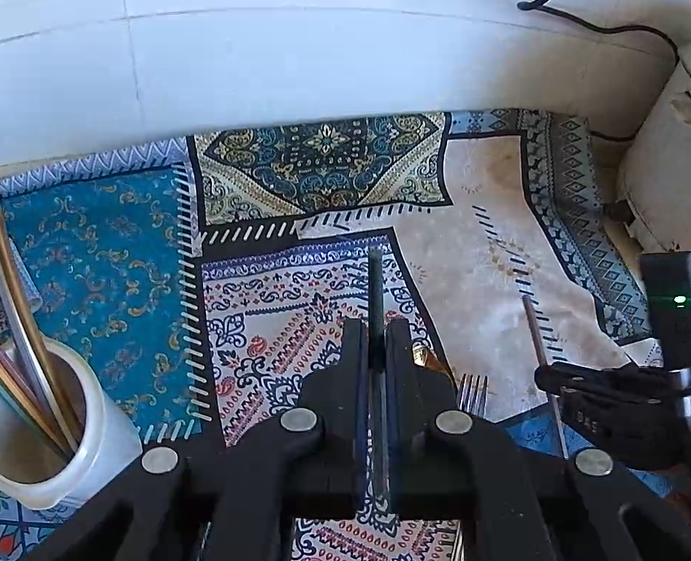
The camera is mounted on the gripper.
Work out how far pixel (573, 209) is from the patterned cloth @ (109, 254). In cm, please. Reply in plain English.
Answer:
Approximately 46.2 cm.
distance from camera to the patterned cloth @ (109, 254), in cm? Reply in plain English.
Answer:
34.8 cm.
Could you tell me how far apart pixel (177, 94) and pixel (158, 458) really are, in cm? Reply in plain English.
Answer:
Roughly 33.1 cm in a straight line.
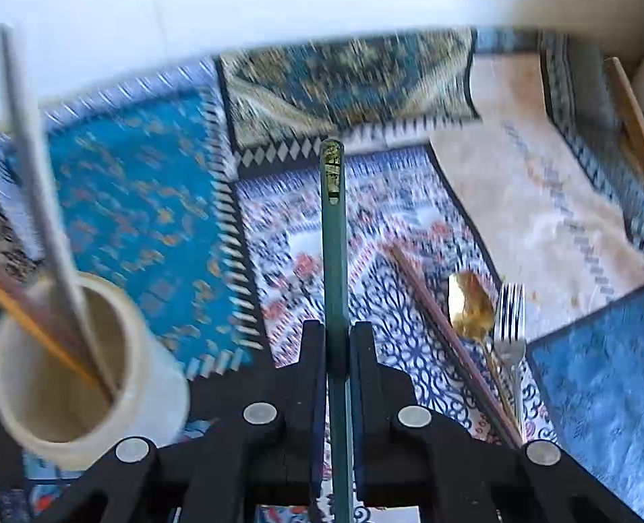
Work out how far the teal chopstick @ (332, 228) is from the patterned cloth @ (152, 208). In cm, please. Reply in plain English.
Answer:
Approximately 22.7 cm.
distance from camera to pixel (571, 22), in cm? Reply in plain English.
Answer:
33.3 cm.
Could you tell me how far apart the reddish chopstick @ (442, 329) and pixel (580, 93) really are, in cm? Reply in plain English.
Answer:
Roughly 30.8 cm in a straight line.
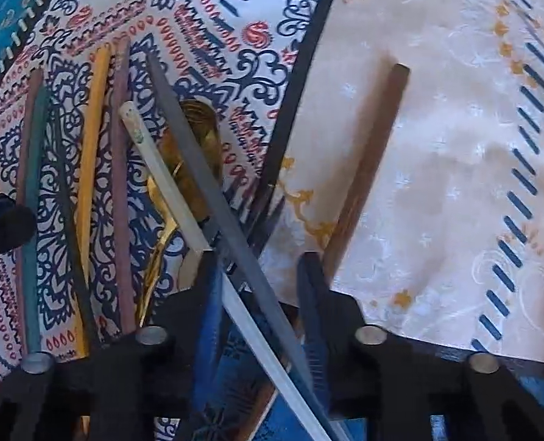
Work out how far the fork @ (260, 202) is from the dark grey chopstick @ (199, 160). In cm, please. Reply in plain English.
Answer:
Approximately 2.8 cm.
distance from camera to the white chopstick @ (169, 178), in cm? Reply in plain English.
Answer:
13.8 cm.
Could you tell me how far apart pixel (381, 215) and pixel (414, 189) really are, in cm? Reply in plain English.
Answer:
Roughly 1.7 cm in a straight line.
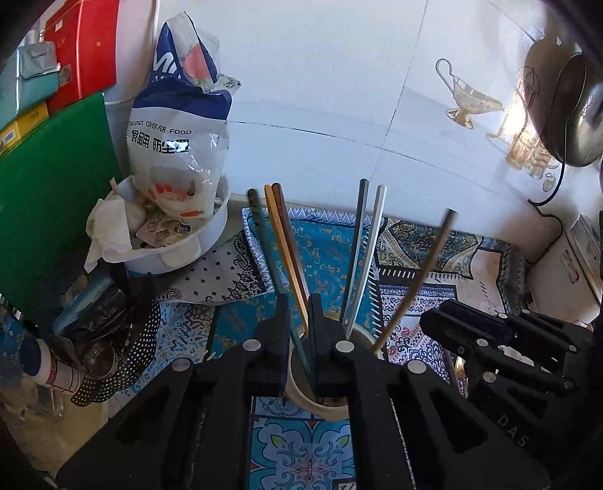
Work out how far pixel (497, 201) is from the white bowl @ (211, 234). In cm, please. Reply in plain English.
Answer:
Approximately 47.6 cm.
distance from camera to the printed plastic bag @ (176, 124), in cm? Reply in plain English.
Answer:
17.0 cm.
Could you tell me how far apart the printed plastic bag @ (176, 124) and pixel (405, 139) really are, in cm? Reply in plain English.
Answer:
Roughly 27.8 cm in a straight line.
